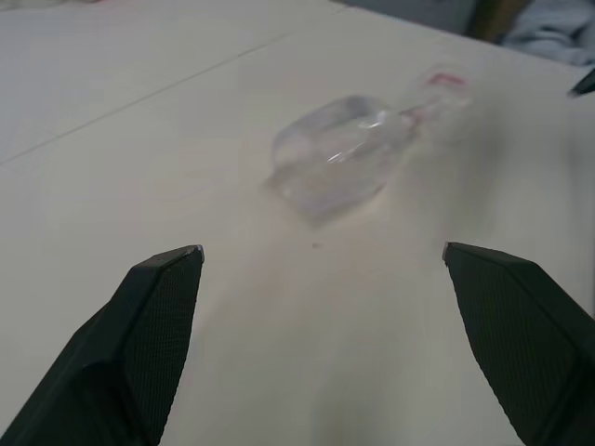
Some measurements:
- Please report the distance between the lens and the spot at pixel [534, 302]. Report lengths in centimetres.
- 6.6 centimetres.
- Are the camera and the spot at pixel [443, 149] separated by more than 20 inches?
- No.
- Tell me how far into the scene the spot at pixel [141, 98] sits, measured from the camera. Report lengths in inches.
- 13.3 inches.
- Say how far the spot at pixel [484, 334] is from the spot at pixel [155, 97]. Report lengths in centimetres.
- 34.8 centimetres.
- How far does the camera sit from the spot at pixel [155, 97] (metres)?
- 0.344 metres.
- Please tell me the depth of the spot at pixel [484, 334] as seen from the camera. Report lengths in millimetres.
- 82 millimetres.
